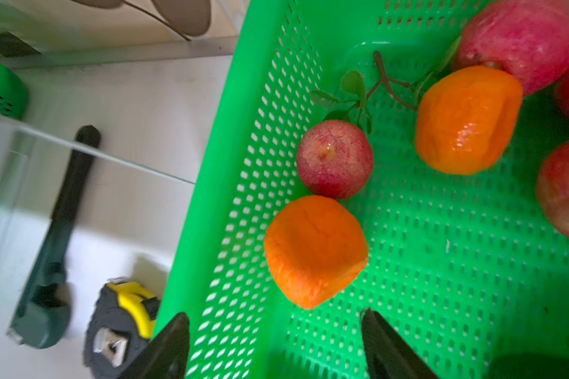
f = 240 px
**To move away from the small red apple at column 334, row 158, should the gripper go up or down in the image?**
down

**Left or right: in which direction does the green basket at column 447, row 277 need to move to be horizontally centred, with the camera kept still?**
left

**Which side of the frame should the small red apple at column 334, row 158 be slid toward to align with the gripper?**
left

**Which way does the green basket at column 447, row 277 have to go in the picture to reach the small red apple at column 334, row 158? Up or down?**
up

